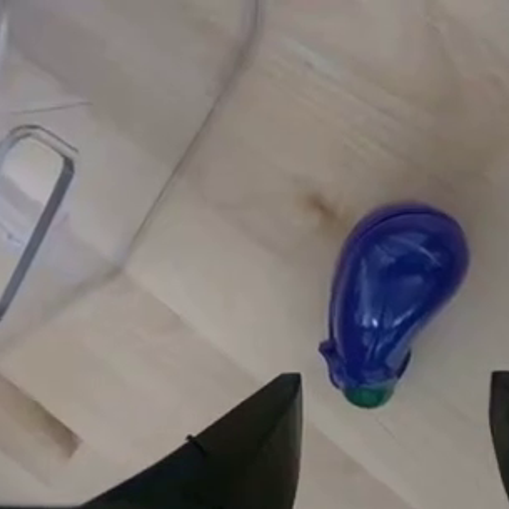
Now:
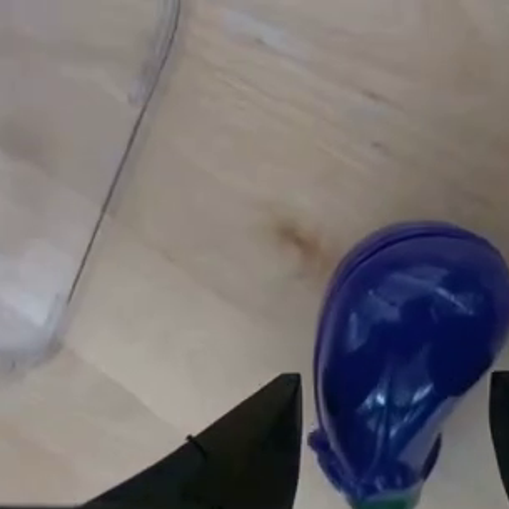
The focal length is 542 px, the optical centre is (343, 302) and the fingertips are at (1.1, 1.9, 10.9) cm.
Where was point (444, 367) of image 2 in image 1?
[417, 302]
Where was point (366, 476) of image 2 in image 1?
[359, 370]
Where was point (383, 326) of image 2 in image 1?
[383, 270]
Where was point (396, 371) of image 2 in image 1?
[386, 304]
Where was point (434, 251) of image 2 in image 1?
[420, 224]
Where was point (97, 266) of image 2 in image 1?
[162, 212]
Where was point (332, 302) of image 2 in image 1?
[348, 254]
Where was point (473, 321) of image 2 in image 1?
[440, 270]
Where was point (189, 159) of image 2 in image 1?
[247, 140]
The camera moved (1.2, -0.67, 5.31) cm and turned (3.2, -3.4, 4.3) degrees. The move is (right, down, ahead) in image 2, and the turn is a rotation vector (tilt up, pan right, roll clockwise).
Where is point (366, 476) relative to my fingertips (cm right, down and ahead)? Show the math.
Same point in image 1: (359, 370)
Lens distortion: small
With the camera's turn undone = (359, 370) rotated by (-3.2, 3.4, -4.3) degrees = (398, 399)
Shift in y = 399 - 476 = -77 px
Pixels from centre = 399 - 302 = 97 px
Depth = (focal length × move down - pixels from centre × move ahead) / shift = (542 × (-0.67) - 97 × 5.31) / (-77) = (-363.14 - 515.07) / (-77) = -878.21 / (-77) = 11.4 cm
Right of the camera = (x - centre x) × depth / focal length = (366 - 343) × 11.4 / 542 = 0.5 cm
Down from the camera = (y - centre y) × depth / focal length = (476 - 302) × 11.4 / 542 = 3.7 cm
Offset = (right, down, depth) - fingertips = (0.5, 3.7, 11.4) - (1.1, 1.9, 10.9) = (-0.6, 1.8, 0.5) cm
Between the fingers? no
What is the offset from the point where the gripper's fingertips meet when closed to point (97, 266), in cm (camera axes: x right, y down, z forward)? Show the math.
Same point in image 1: (162, 212)
Lens distortion: small
With the camera's turn undone = (162, 212) rotated by (-3.2, 3.4, -4.3) degrees = (193, 256)
Shift in x = 193 - 97 = 96 px
Pixels from centre = 193 - 343 = -150 px
Depth = (focal length × move right - pixels from centre × move ahead) / shift = (542 × 1.2 - (-150) × 5.31) / 96 = (650.4 - (-796.5)) / 96 = 1446.9 / 96 = 15.1 cm
Right of the camera = (x - centre x) × depth / focal length = (97 - 343) × 15.1 / 542 = -6.9 cm
Down from the camera = (y - centre y) × depth / focal length = (266 - 302) × 15.1 / 542 = -1.0 cm
Offset = (right, down, depth) - fingertips = (-6.9, -1.0, 15.1) - (1.1, 1.9, 10.9) = (-8.0, -2.9, 4.2) cm
Between the fingers? no
